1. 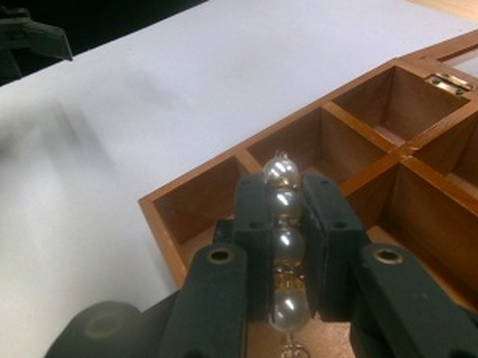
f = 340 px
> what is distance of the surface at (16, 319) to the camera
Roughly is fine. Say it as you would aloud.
Nine inches
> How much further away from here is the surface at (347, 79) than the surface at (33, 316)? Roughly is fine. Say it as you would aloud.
Four inches
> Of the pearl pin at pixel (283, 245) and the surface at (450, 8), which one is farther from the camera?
The surface at (450, 8)
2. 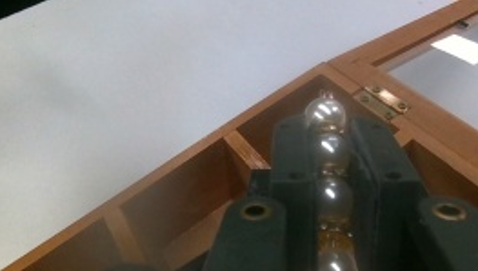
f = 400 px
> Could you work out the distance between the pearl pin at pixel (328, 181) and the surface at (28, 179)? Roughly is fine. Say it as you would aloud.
Ten inches
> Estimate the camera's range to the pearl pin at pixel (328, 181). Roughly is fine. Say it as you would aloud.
Three inches
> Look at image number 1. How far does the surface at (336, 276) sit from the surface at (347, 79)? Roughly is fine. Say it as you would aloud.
Eleven inches
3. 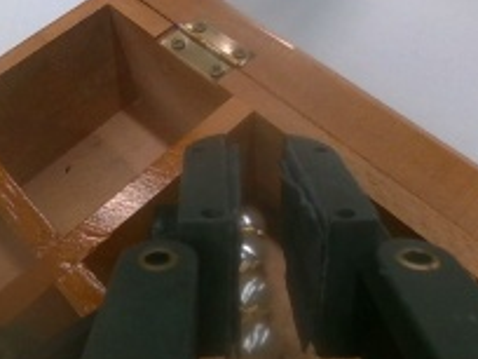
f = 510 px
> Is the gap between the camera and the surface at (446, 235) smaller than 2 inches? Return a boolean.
False
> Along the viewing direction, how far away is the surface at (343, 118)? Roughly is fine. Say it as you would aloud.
Five inches
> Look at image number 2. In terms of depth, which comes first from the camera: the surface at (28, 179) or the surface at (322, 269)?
The surface at (322, 269)
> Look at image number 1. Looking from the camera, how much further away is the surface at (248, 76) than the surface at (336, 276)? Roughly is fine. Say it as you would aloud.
Eleven inches
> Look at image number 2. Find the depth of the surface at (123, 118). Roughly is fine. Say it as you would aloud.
Twelve inches
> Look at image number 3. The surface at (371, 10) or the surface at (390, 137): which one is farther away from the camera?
The surface at (371, 10)
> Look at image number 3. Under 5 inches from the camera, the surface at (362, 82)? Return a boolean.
False
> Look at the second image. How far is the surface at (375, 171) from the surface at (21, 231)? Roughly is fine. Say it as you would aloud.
Ten inches
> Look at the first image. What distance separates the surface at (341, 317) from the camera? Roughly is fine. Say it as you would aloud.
Three inches
